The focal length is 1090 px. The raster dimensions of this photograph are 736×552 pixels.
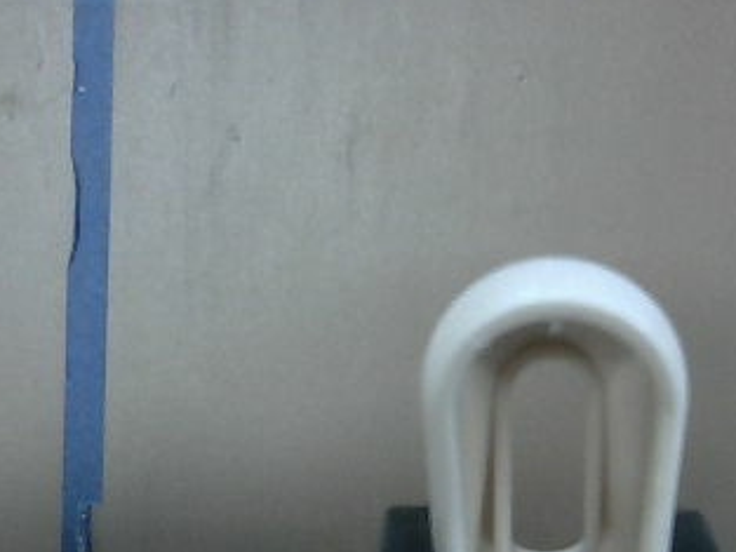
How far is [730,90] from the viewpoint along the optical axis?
24.7 cm

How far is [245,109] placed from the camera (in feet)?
0.88

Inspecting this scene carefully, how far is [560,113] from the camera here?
253 mm

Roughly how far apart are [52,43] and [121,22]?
0.059 feet

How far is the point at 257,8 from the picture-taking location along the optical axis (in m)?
0.27

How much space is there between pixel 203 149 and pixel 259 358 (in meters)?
0.05

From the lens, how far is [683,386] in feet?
0.42

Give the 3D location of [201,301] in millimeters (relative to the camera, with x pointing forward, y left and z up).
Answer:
(267, 40, -6)

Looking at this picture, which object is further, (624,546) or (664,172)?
(664,172)

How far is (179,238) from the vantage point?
0.27 m

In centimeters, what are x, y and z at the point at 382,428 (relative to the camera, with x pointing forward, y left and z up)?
(25.6, -0.3, -3.6)

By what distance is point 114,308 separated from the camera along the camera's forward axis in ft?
0.89

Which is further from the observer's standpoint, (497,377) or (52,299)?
(52,299)

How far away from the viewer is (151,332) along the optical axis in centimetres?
26.8

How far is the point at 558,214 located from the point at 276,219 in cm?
6.7

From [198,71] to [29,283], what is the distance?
0.07 metres

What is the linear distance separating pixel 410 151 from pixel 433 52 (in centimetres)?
2.4

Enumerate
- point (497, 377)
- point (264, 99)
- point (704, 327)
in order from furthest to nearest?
point (264, 99), point (704, 327), point (497, 377)

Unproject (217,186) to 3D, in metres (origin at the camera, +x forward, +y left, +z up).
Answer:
(0.268, 0.036, 0.021)

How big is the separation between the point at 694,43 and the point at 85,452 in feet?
0.57

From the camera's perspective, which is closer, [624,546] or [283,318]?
[624,546]

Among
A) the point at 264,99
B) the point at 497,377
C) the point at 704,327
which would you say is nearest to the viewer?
the point at 497,377

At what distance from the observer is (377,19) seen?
0.864 ft
